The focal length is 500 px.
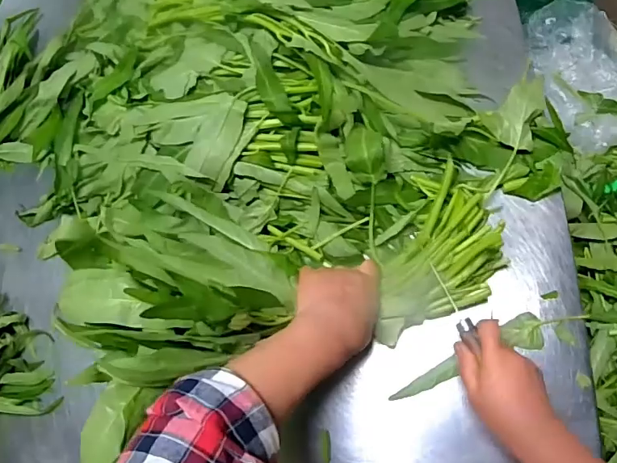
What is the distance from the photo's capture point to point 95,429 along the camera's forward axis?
320mm

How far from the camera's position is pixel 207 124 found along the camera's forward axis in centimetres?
51.6

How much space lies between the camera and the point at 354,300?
16.95 inches

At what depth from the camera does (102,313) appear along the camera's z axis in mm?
380

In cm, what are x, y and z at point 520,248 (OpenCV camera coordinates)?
(22.6, 1.8, 49.9)

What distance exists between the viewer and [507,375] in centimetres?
40.1

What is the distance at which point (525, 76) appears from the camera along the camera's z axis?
54.4cm

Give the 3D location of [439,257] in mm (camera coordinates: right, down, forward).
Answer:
(130, 26, 483)

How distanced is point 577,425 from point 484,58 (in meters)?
0.455

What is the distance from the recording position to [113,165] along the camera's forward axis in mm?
593

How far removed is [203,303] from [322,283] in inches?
4.84

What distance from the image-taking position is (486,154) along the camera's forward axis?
521mm

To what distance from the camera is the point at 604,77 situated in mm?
838

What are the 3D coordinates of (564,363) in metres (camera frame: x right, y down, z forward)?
(0.260, 0.140, 0.455)
